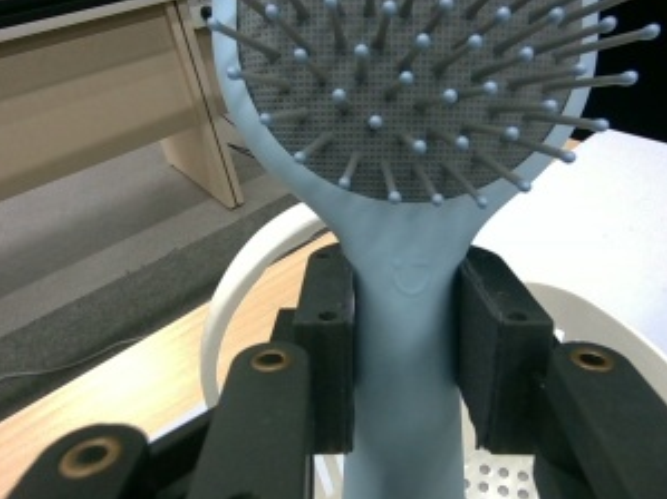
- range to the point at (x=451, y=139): 0.08 m.
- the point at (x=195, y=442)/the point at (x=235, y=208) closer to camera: The point at (x=195, y=442).
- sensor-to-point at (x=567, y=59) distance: 0.08 m.
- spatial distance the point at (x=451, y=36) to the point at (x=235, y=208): 1.71 m.
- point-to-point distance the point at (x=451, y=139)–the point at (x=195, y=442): 0.06 m.
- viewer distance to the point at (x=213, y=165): 1.68 m.
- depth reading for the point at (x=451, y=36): 0.08 m.
